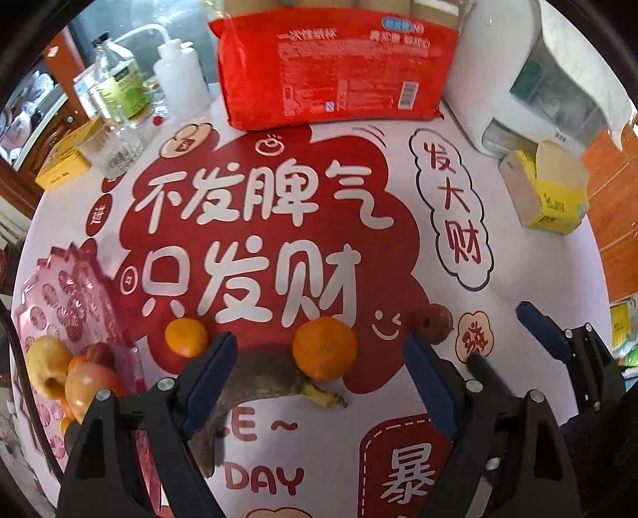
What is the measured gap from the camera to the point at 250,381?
153mm

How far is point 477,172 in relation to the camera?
0.841 feet

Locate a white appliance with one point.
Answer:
(530, 80)

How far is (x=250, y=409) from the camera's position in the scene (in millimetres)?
171

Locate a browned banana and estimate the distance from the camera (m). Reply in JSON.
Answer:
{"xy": [263, 377], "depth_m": 0.156}

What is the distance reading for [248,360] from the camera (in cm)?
16.3

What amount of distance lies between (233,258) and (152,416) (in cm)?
16.8

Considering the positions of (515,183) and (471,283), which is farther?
(515,183)

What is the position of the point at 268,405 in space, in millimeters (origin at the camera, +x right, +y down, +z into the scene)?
(-39, 108, 172)

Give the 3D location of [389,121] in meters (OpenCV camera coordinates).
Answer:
(0.096, -0.200, 0.276)

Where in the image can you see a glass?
(116, 154)

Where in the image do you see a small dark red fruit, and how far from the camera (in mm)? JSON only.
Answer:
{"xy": [434, 323], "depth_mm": 172}

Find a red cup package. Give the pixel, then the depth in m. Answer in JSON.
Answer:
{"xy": [335, 68], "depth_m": 0.190}

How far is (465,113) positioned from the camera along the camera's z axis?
24.3 centimetres

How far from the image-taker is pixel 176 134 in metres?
0.266

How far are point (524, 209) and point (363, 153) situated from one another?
222 millimetres

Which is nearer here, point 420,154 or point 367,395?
point 367,395

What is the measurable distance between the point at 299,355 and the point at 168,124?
1.215ft

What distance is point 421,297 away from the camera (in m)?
0.204

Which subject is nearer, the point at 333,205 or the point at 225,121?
the point at 333,205

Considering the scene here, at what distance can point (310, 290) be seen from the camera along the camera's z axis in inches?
8.00

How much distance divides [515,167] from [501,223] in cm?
9.1

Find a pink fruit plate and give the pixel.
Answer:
(76,295)
